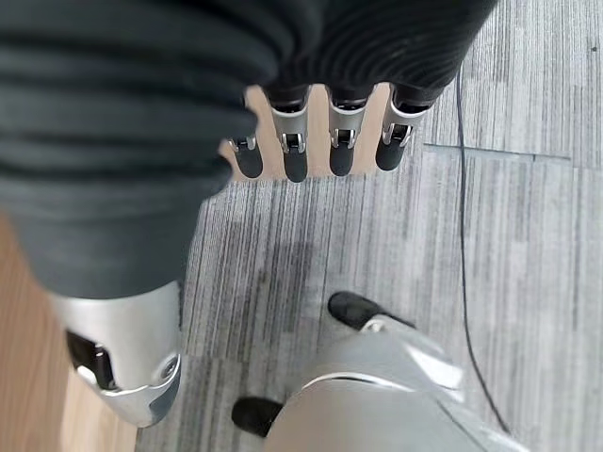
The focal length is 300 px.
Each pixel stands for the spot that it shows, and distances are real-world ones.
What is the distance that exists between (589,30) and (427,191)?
1.755 feet

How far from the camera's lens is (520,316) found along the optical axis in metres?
0.584

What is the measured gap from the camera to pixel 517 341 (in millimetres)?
579

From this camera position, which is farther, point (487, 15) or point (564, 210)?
point (564, 210)

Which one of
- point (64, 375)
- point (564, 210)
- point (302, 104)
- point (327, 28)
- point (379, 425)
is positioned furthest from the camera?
point (564, 210)

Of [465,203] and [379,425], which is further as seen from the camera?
[465,203]

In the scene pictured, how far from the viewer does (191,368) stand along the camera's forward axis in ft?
1.967

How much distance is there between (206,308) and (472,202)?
585 mm

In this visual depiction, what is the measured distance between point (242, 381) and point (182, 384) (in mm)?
121

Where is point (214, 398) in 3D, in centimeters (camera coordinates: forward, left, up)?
(59.2, 14.2, -31.7)

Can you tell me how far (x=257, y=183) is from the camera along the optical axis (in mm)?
635

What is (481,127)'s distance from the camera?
62.8 centimetres

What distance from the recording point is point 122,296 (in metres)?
0.061

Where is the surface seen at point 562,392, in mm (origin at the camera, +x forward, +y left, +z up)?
(566, -534, -297)

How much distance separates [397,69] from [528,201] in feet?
2.309

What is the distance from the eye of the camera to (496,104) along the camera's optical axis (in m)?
0.632

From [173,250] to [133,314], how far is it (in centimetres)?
1.6

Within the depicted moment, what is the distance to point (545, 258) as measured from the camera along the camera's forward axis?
593 mm

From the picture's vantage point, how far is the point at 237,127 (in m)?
0.067

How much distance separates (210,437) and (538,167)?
857 mm

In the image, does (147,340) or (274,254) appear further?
(274,254)

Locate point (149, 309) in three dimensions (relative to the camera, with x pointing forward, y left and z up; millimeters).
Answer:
(66, 30, -16)

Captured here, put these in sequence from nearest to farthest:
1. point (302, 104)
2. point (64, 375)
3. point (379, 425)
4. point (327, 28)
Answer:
point (327, 28) → point (302, 104) → point (379, 425) → point (64, 375)
